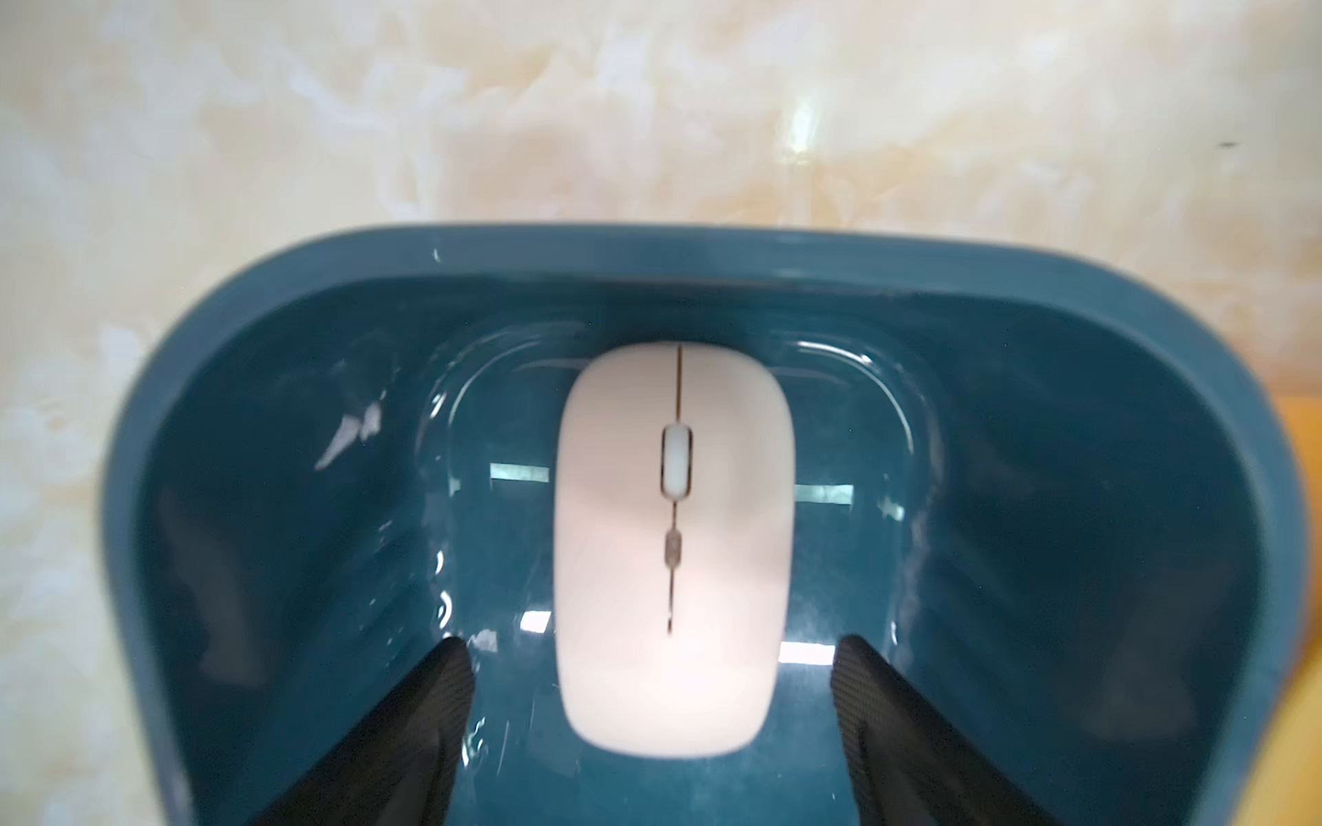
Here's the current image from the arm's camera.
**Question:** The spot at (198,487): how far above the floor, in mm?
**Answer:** 60 mm.

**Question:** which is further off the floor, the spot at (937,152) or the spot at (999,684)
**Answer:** The spot at (999,684).

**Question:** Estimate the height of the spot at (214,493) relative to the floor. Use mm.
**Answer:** 58 mm.

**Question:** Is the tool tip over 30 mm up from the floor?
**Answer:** Yes.

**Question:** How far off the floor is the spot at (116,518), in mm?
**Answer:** 67 mm.

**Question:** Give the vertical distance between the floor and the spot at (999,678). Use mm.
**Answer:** 35 mm.

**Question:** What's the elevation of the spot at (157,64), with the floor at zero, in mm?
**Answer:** 0 mm.

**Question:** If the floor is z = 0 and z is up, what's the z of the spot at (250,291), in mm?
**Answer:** 64 mm.

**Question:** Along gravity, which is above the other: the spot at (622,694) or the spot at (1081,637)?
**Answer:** The spot at (1081,637).

